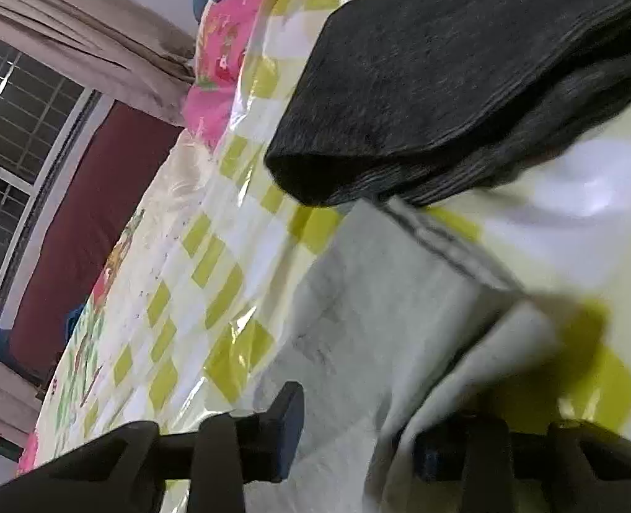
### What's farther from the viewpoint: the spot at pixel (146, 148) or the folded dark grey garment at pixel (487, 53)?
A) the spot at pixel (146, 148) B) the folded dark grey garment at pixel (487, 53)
A

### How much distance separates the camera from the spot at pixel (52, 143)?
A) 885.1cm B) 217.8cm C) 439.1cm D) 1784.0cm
B

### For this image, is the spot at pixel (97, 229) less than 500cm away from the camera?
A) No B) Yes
B

